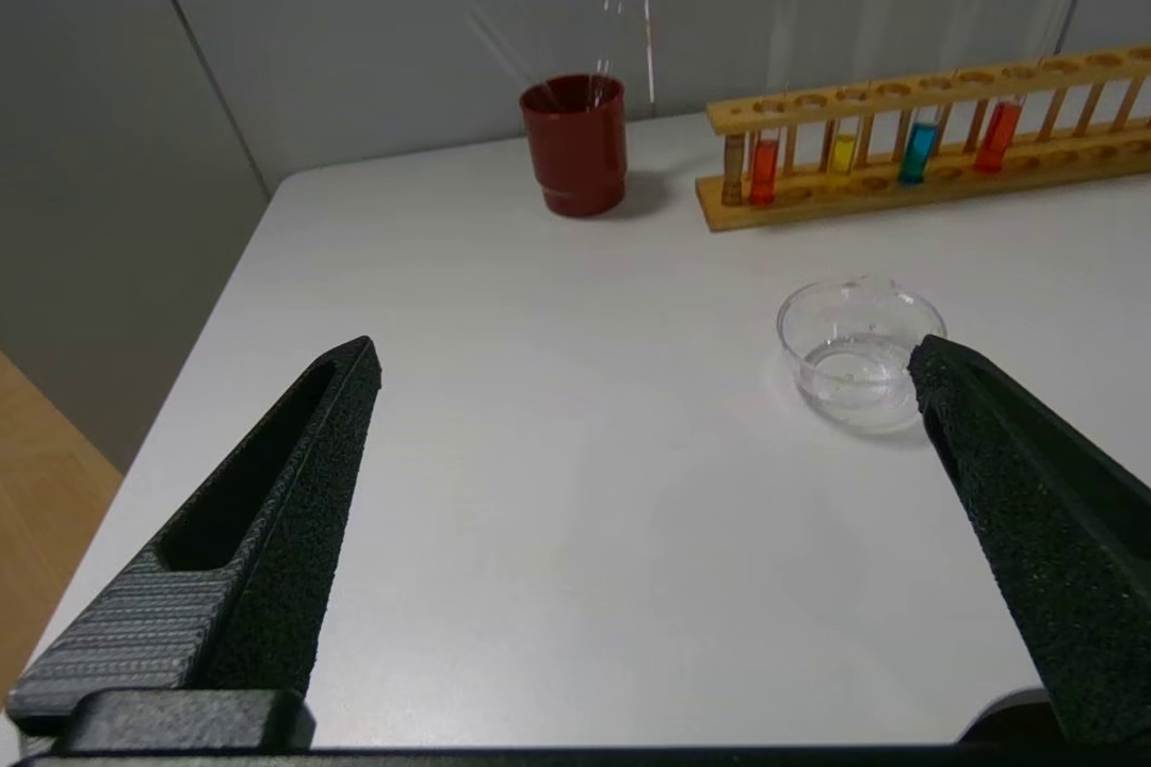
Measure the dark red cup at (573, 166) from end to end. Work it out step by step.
True size ≈ 11.3 cm
Edge pixels: (570, 76), (576, 215)
Size in pixels = √((576 - 570)² + (215 - 76)²) = 139 px
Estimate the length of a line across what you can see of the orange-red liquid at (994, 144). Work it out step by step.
True size ≈ 5.1 cm
Edge pixels: (984, 172), (1010, 102)
Size in pixels = √((1010 - 984)² + (172 - 102)²) = 75 px
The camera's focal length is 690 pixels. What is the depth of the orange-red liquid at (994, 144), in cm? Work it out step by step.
Depth = focal length × true size / size in pixels = 690 × 5.1 / 75 = 46.9 cm
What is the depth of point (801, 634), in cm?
29.5
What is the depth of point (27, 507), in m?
1.618
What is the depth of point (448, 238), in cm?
55.2
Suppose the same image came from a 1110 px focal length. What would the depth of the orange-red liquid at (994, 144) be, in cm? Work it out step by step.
Depth = focal length × true size / size in pixels = 1110 × 5.1 / 75 = 75.5 cm
